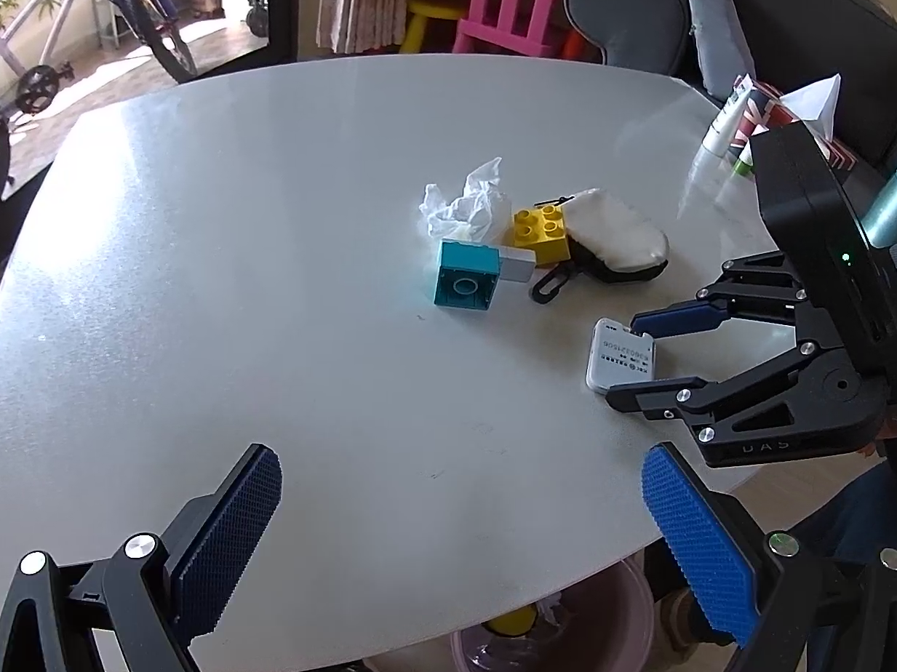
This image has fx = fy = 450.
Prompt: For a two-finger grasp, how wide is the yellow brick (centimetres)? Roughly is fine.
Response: 3 cm

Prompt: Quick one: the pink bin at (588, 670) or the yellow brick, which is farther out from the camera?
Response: The pink bin

